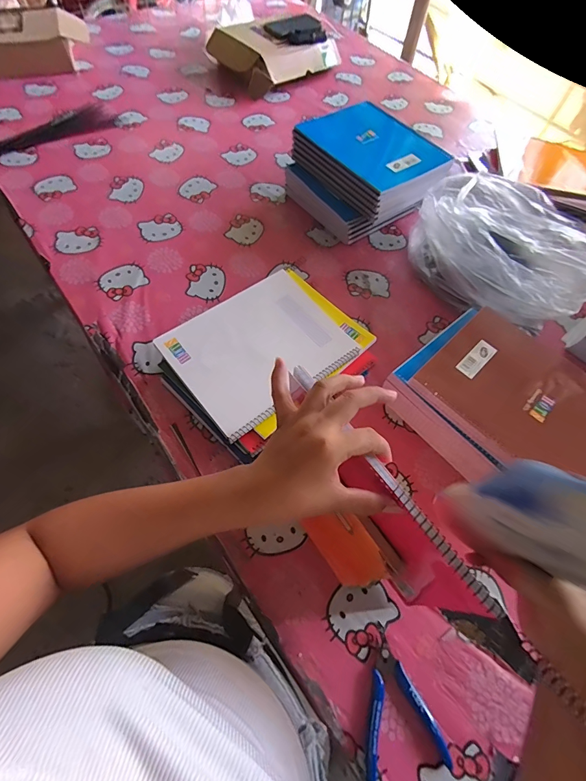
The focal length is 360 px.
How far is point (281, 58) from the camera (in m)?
0.991
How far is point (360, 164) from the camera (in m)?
0.690
